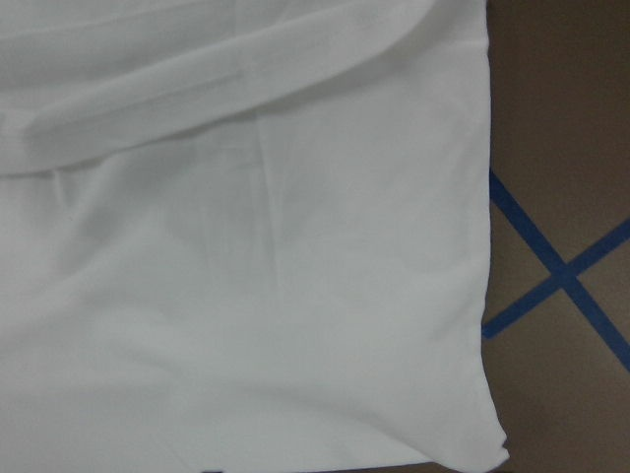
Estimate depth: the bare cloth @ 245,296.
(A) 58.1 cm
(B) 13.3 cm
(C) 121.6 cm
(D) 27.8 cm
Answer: D
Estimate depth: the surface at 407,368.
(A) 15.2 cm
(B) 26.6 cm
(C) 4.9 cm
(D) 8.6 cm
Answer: B
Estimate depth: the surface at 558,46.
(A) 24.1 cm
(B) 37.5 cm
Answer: A
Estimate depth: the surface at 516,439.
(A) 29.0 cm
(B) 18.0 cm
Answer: A
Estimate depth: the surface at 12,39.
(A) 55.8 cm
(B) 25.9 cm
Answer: B
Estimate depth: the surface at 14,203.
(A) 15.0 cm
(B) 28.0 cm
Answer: B
